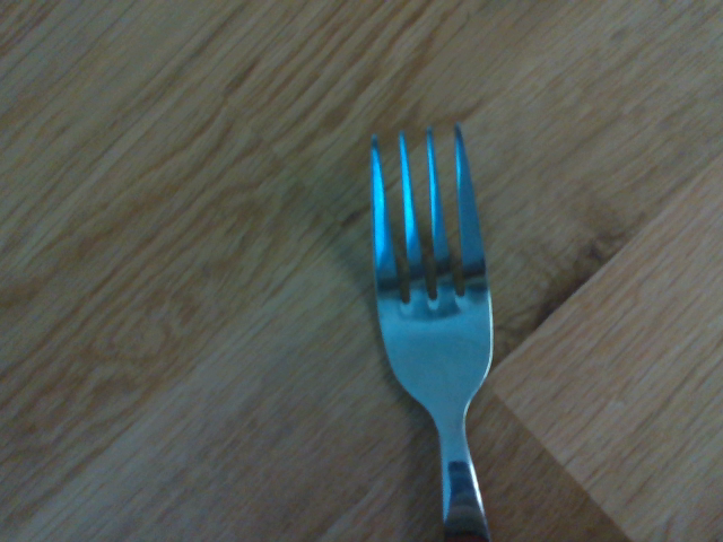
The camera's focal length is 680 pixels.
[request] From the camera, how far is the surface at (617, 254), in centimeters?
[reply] Close to 16.8 cm.
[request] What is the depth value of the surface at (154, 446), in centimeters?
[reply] Depth: 16.8 cm.
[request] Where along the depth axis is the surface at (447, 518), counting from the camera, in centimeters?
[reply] 15.2 cm from the camera.
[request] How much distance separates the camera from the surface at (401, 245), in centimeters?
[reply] Roughly 17.1 cm.
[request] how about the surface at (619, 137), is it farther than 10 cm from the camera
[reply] yes
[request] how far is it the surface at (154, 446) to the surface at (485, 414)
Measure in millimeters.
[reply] Somewhere around 80 mm.
